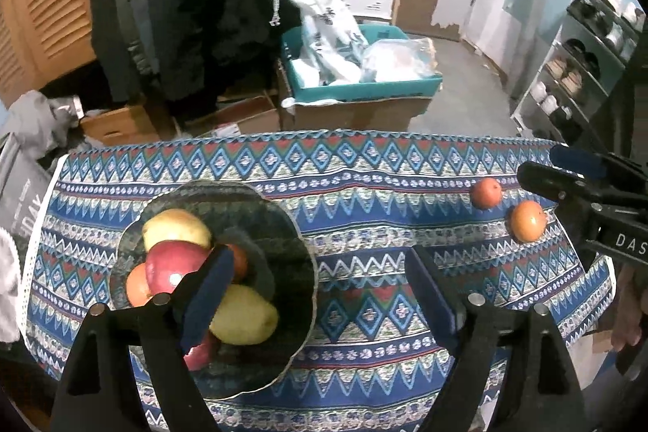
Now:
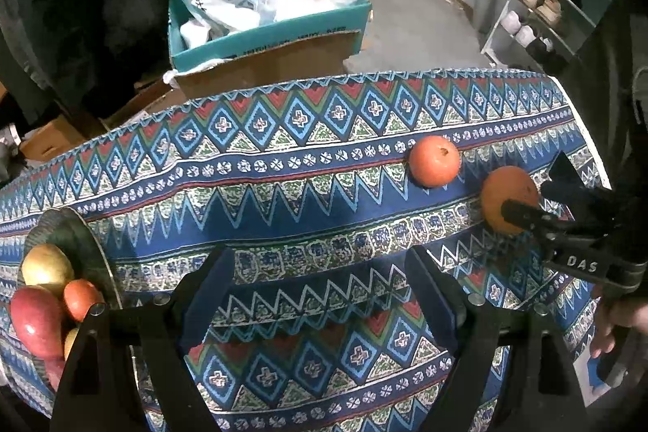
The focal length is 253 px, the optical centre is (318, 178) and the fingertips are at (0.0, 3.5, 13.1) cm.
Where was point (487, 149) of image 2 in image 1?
[515, 191]
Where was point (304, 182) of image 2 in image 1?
[419, 195]
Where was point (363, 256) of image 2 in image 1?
[450, 241]
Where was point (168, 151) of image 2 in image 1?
[330, 160]
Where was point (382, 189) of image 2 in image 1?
[458, 206]
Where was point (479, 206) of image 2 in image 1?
[508, 225]
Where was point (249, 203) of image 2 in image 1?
[393, 202]
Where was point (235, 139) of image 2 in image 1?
[381, 162]
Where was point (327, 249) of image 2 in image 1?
[433, 235]
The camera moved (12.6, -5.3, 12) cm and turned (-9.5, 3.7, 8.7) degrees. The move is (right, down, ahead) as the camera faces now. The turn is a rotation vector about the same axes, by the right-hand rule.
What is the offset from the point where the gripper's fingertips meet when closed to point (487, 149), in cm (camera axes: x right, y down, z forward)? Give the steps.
In image 1: (515, 191)
Lens distortion: noticeable, but triangulation still works here
With the camera's turn undone = (515, 191) rotated by (9.5, -3.7, -8.7) degrees = (489, 122)
Shift in y = 122 - 149 = -27 px
Pixels from centre = 122 - 178 = -56 px
Depth = (focal length * move down - pixels from centre * move ahead) / shift = (253 * (-5.3) - (-56) * 12) / (-27) = (-1340.9 - (-672)) / (-27) = -668.9 / (-27) = 24.8 cm
Right of the camera ~ 20.0 cm
Down from the camera ~ -3.4 cm
From the fingertips = (right, down, depth) - fingertips = (20.0, -3.4, 24.8) - (0.0, 3.5, 13.1) = (20.0, -6.9, 11.7) cm
Between the fingers? no
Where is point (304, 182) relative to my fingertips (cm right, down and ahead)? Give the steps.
In image 1: (419, 195)
Lens distortion: too large to triangulate
Depth by eye ~ 20.8 cm
Right of the camera = (x - centre x) * depth / focal length = (304 - 318) * 20.8 / 253 = -1.2 cm
Down from the camera = (y - centre y) * depth / focal length = (182 - 178) * 20.8 / 253 = 0.3 cm
From the fingertips = (right, down, depth) - fingertips = (-1.2, 0.3, 20.8) - (0.0, 3.5, 13.1) = (-1.2, -3.2, 7.7) cm
Between the fingers? no
